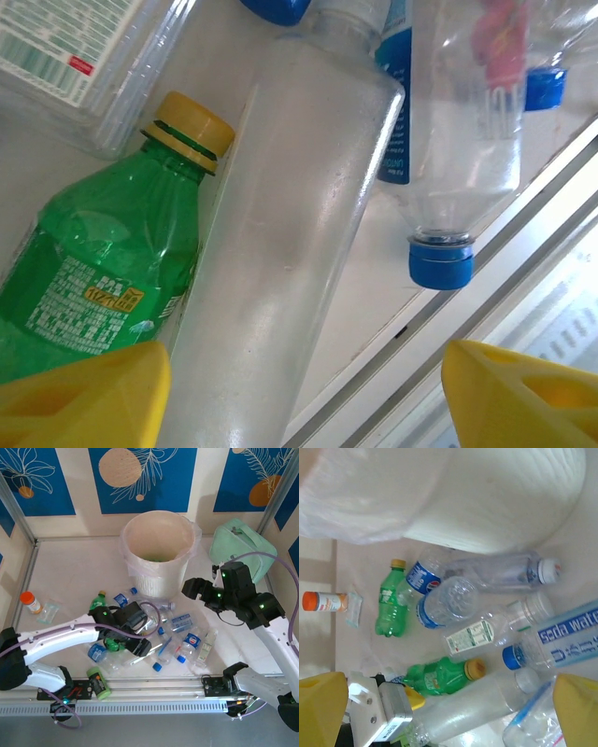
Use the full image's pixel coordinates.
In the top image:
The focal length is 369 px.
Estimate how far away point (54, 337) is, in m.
0.119
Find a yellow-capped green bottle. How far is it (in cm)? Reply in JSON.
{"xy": [103, 262], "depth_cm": 12.1}
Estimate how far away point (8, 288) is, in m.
0.120
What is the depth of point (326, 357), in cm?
21.2
